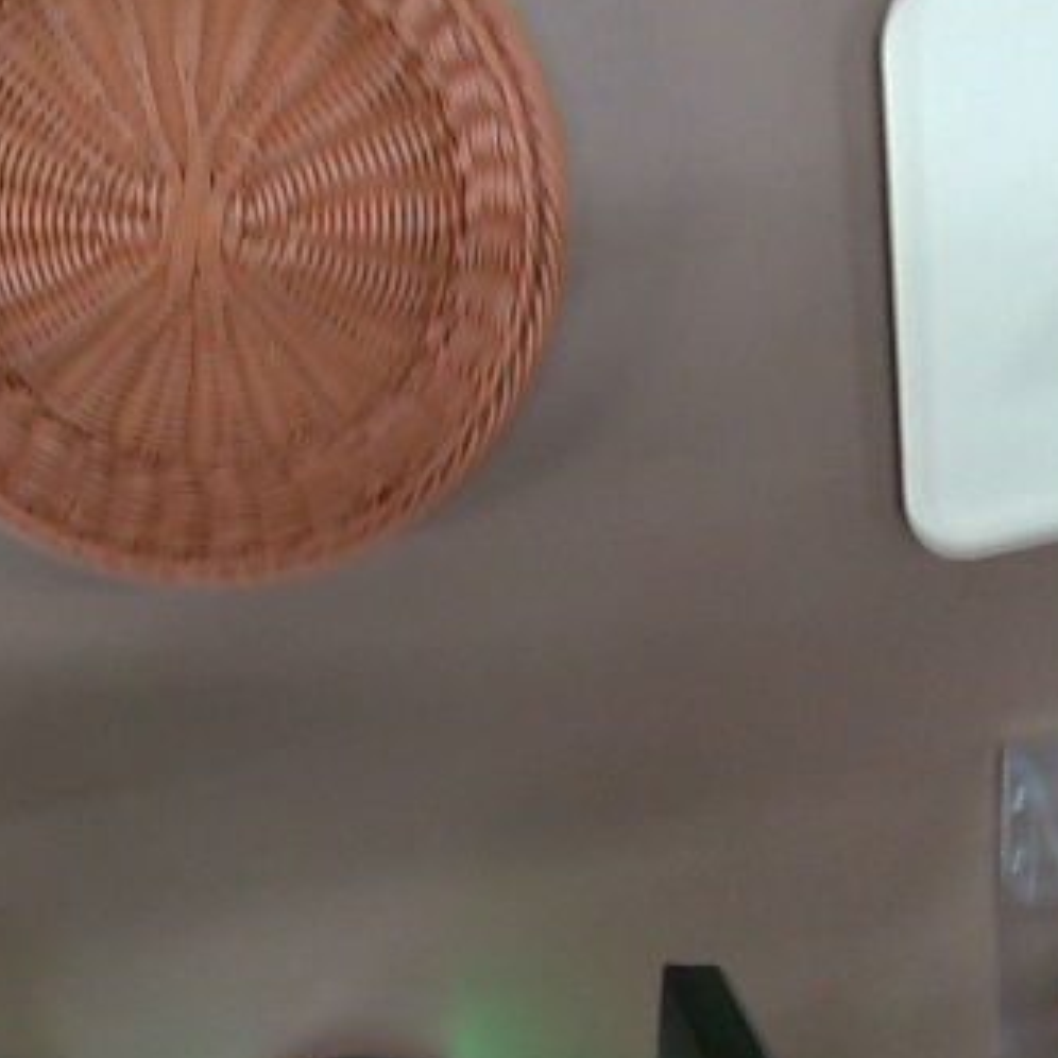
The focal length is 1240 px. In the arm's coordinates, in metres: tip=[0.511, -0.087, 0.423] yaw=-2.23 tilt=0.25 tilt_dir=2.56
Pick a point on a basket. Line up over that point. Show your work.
Basket: pixel (186, 180)
Spot straight below the gripper: (342, 331)
Error right in the image ≈ -0.062 m
Error up in the image ≈ 0.065 m
Image right, in the arm's axes = (cos(yaw), sin(yaw)) = (cos(-2.23), sin(-2.23)) = (-0.612, -0.790)
Image up, in the arm's axes = (-sin(yaw), cos(yaw)) = (0.790, -0.612)
Move = error right × image right + error up × image up = -0.062 × (-0.612, -0.790) + 0.065 × (0.790, -0.612) = (0.089, 0.009) m
Goal = tip + move = (0.511, -0.087) + (0.089, 0.009) = (0.600, -0.078) m
Distance to move = √(0.089² + 0.009²) = 0.089 m
Lined up already (within 0.02 m)? 0.089 ≥ 0.02, so no
